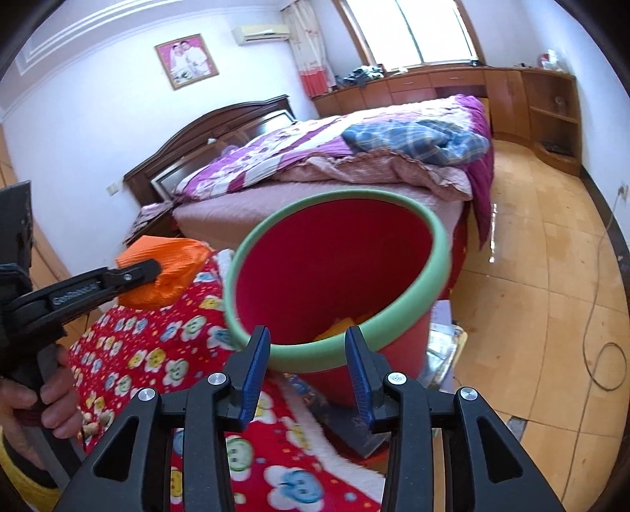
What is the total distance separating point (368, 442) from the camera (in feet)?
0.94

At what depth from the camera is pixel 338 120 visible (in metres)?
1.73

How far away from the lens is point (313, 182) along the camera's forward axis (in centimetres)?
80.3

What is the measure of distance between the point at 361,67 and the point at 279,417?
3.27m

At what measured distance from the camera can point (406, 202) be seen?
25.8cm

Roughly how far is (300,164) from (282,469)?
2.815ft

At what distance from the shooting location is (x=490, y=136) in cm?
80.7

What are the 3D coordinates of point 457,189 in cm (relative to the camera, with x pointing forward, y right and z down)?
(40.8, 29.8, -16.1)

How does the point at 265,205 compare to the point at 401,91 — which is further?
the point at 401,91

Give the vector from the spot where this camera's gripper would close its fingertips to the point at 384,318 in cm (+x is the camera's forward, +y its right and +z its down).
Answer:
(2.1, 4.7, -0.5)

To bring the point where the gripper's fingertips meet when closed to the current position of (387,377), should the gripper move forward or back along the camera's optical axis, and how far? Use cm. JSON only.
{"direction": "back", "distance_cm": 5.3}

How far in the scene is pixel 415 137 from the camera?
454mm

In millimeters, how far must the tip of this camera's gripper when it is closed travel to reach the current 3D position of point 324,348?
33

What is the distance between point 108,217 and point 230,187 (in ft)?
4.35

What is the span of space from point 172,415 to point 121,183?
231.7 cm

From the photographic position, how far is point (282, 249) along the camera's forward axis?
342 millimetres

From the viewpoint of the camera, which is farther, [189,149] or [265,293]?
[189,149]

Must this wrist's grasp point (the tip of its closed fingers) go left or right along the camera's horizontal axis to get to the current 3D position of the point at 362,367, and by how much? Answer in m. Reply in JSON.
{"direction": "right", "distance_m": 0.018}

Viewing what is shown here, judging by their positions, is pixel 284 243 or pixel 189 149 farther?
pixel 189 149

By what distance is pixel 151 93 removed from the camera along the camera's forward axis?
146.8cm

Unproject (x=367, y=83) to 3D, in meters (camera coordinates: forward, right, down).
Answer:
(2.219, 0.691, -2.207)

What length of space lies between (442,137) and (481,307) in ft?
1.88

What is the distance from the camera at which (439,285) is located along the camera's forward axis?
0.16m

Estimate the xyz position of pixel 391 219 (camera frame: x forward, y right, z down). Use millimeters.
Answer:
(293, 103, -63)

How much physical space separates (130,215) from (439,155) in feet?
7.37

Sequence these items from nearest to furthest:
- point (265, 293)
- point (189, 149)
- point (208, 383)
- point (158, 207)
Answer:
point (208, 383) → point (265, 293) → point (158, 207) → point (189, 149)

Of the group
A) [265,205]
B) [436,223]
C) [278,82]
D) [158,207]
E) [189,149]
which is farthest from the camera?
[278,82]
